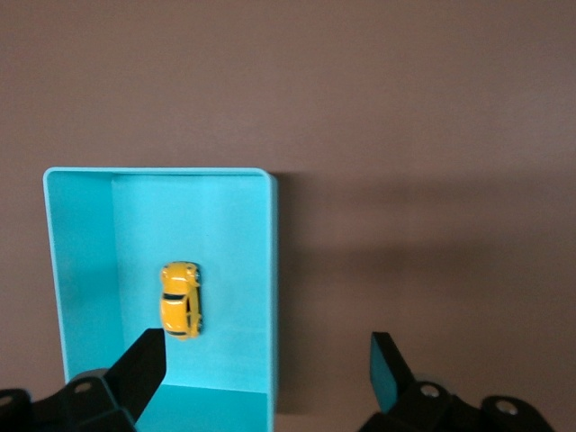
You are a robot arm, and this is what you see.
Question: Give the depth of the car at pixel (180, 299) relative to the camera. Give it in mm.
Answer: 443 millimeters

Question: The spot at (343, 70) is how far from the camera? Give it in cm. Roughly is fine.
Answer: 40 centimeters

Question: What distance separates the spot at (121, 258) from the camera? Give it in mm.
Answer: 480 millimeters

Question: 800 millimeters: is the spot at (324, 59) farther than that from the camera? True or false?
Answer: False

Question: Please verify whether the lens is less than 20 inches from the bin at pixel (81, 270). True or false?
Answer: True

